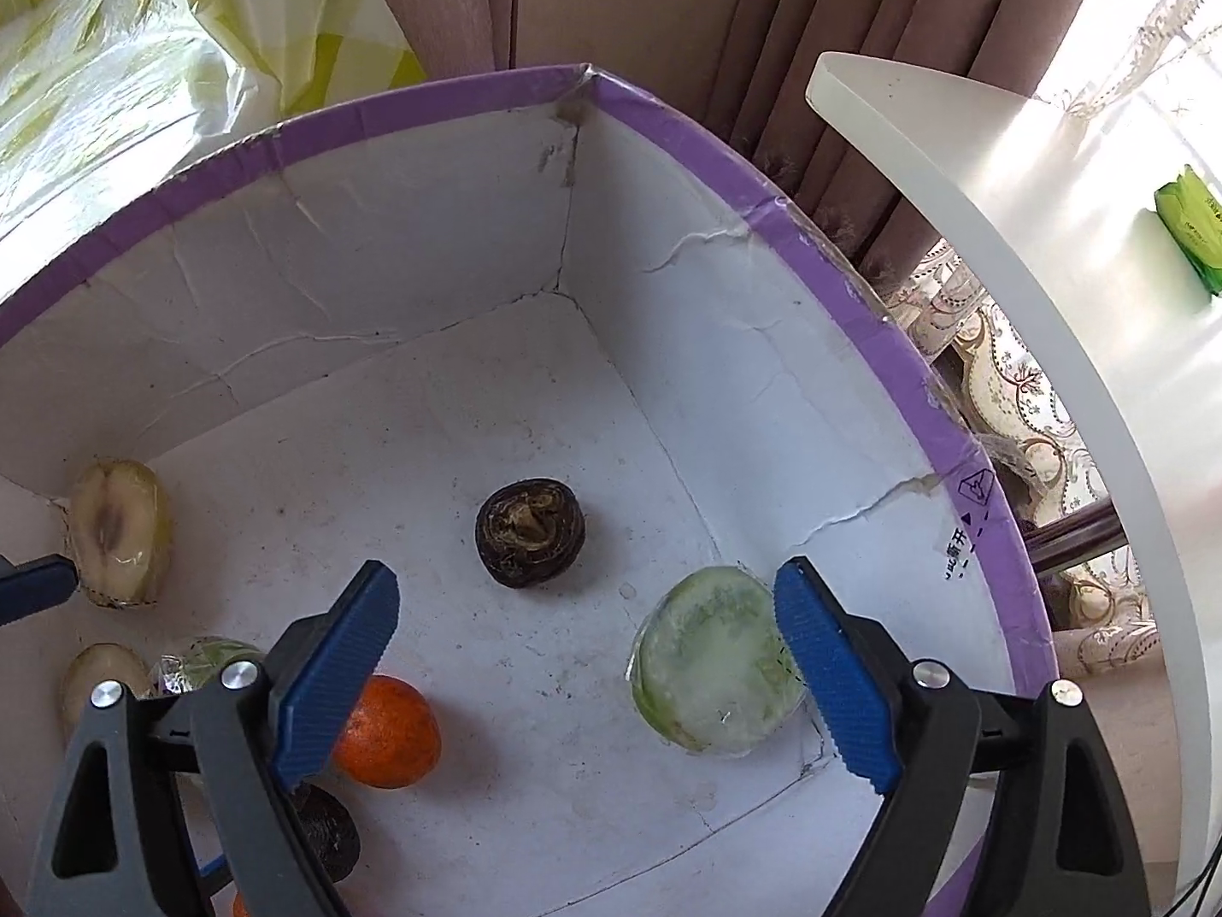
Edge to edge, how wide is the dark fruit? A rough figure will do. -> 39 mm.
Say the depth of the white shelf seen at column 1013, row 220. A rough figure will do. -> 126 mm.
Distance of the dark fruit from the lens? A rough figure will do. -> 172 mm.
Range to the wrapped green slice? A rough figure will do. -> 147 mm.
